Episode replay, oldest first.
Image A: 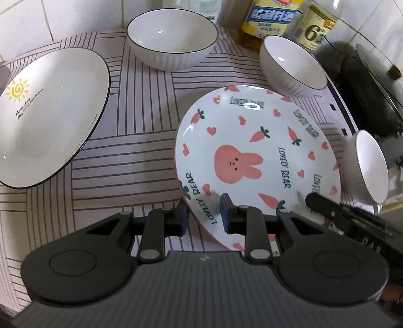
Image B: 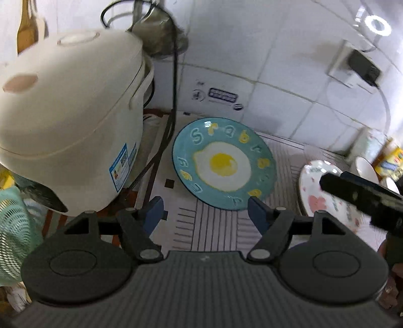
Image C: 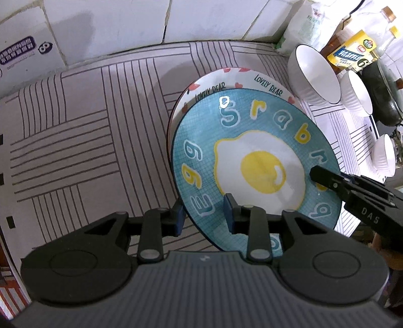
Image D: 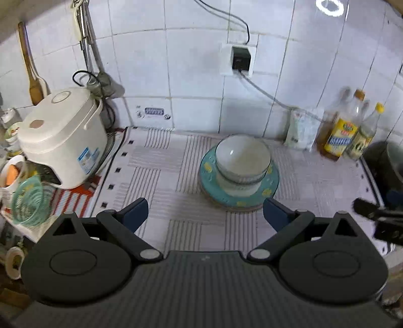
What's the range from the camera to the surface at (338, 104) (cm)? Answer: About 47.0 cm.
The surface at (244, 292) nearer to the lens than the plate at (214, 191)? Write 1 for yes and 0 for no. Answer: 1
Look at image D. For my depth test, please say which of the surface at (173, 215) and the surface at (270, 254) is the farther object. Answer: The surface at (173, 215).
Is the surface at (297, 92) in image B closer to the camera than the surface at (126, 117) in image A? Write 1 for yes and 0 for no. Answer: 0
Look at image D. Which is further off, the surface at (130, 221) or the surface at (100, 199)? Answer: The surface at (100, 199).
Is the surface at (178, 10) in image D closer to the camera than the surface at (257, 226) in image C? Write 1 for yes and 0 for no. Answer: 0
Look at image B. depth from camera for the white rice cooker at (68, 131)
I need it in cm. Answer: About 13.2 cm.
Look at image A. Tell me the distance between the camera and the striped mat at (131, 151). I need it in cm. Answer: About 19.5 cm.
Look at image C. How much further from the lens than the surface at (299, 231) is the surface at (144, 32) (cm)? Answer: About 14.7 cm.
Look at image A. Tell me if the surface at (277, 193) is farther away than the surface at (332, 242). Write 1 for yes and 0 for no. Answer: 1
